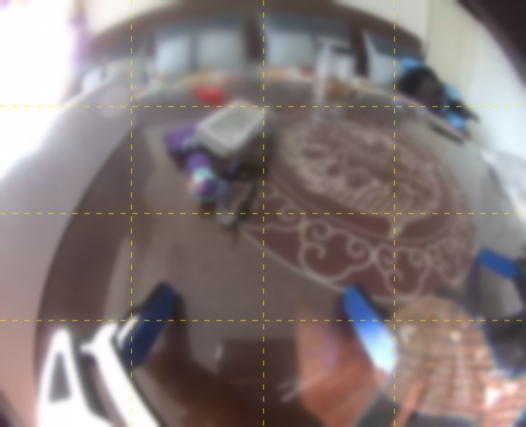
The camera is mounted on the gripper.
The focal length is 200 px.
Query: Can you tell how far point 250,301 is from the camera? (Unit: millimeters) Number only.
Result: 112
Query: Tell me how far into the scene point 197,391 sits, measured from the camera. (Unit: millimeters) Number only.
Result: 79
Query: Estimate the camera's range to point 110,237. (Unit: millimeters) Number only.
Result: 137
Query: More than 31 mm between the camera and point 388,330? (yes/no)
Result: Yes
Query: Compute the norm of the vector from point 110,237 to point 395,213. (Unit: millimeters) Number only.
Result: 247
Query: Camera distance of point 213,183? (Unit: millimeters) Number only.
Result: 145
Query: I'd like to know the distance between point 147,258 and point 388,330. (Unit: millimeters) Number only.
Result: 148
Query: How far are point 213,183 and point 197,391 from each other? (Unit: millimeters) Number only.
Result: 138
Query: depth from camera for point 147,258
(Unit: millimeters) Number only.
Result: 128
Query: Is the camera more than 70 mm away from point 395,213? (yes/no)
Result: Yes
